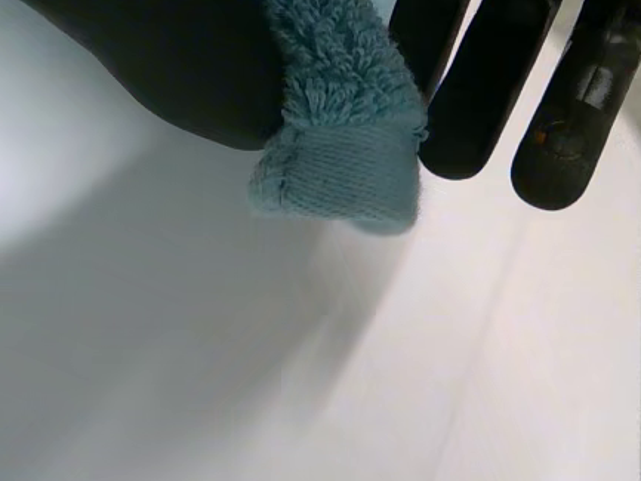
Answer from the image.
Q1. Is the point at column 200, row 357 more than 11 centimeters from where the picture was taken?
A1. Yes.

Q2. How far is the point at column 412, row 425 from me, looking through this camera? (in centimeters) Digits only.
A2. 24

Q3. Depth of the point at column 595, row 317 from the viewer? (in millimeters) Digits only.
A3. 362

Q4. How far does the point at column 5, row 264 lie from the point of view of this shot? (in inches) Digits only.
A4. 6

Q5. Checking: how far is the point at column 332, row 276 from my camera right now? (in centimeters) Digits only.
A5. 24

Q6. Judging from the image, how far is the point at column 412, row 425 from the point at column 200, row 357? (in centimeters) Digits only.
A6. 9

